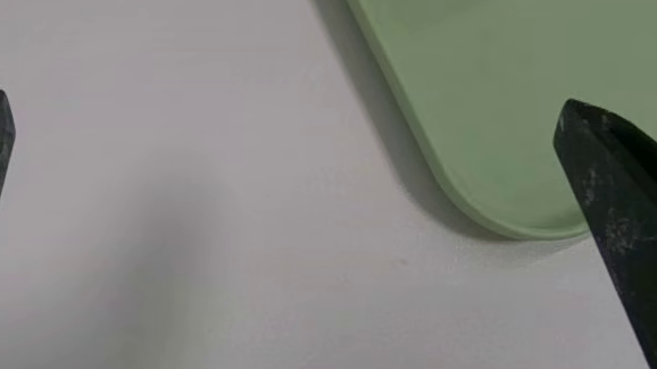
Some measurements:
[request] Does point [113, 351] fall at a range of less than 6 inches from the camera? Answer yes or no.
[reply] no
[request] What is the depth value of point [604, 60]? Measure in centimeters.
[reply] 26.4 centimeters
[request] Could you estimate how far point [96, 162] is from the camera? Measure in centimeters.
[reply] 21.5 centimeters
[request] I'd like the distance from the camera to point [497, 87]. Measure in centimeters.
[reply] 25.1 centimeters
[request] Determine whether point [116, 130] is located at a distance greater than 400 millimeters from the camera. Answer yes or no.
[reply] no
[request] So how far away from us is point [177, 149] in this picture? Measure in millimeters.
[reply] 222 millimeters
